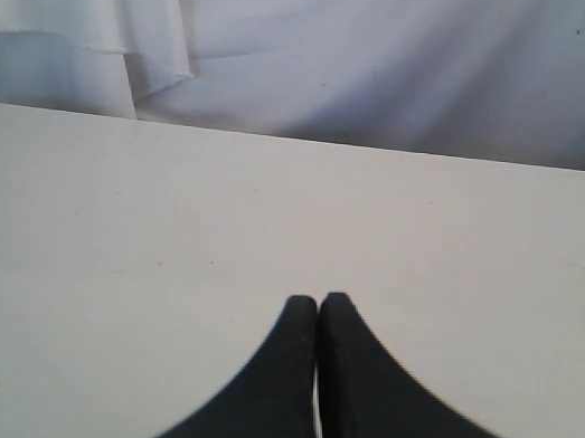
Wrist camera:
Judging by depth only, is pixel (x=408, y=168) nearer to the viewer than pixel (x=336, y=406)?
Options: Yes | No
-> No
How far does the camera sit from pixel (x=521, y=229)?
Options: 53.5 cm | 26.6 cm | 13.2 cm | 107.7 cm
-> 53.5 cm
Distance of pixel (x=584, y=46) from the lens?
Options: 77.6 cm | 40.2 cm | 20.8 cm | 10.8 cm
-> 77.6 cm
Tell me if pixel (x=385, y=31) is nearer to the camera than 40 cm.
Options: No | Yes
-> No
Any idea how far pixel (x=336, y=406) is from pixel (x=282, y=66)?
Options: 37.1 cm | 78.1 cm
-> 78.1 cm
